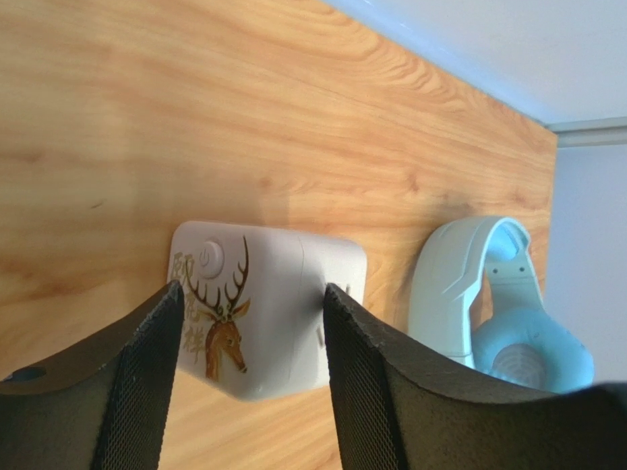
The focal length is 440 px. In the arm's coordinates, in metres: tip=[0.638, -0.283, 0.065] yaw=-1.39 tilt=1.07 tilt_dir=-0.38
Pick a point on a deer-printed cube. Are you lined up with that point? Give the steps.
Deer-printed cube: at (272, 325)
Going straight down, the gripper lands at: (251, 293)
Error right in the image ≈ -0.006 m (measured in the arm's xy plane; from this camera angle, the point appears right of the landing spot)
Error up in the image ≈ -0.007 m
Image right, in the arm's axes = (cos(yaw), sin(yaw)) = (cos(-1.39), sin(-1.39)) = (0.180, -0.984)
Image up, in the arm's axes = (-sin(yaw), cos(yaw)) = (0.984, 0.180)
Move = error right × image right + error up × image up = -0.006 × (0.180, -0.984) + (-0.007) × (0.984, 0.180) = (-0.008, 0.005) m
New position = tip + move = (0.638, -0.283) + (-0.008, 0.005) = (0.630, -0.278) m
Distance to move = √((-0.008)² + 0.005²) = 0.009 m
Lined up (within 0.02 m)? 0.009 < 0.02, so yes
